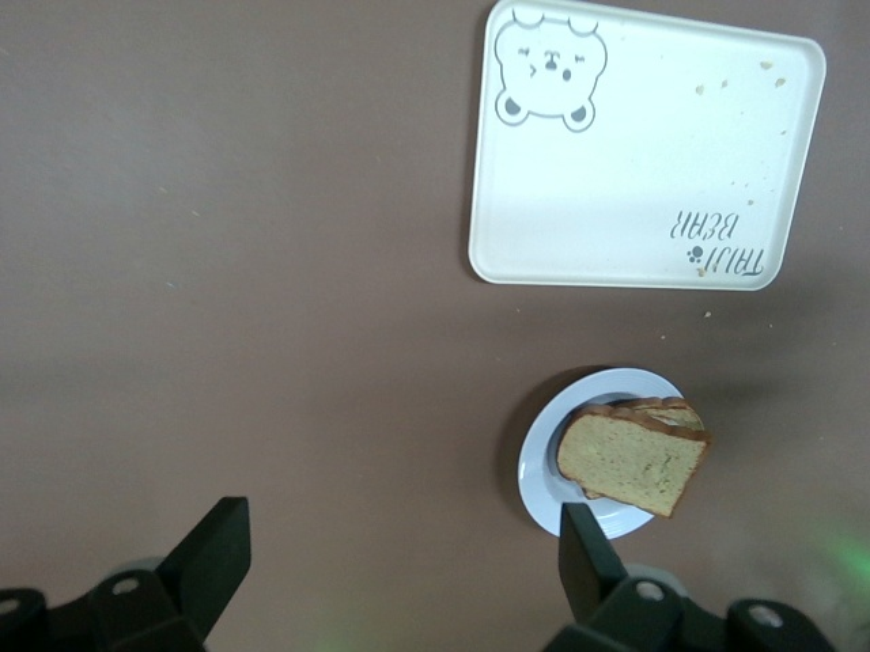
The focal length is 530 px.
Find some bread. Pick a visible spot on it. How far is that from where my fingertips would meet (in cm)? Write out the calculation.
Where the fingertips would meet: pixel (406, 530), depth: about 16.4 cm
Bread: pixel (630, 458), depth: about 57.0 cm
Ahead = object depth - fingertip depth = 57.0 - 16.4 = 40.6 cm
Right of the fingertips: about 21.7 cm
Down from the fingertips: about 7.5 cm
Total distance = sqrt(ahead^2 + right^2 + down^2) = sqrt(40.6^2 + 21.7^2 + 7.5^2) = 46.6 cm
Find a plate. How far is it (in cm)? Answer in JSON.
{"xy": [545, 489], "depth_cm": 60.7}
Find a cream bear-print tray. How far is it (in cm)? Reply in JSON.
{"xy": [645, 136], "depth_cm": 54.3}
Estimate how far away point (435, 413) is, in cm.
57.7
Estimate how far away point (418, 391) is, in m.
0.566
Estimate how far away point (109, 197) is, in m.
0.458
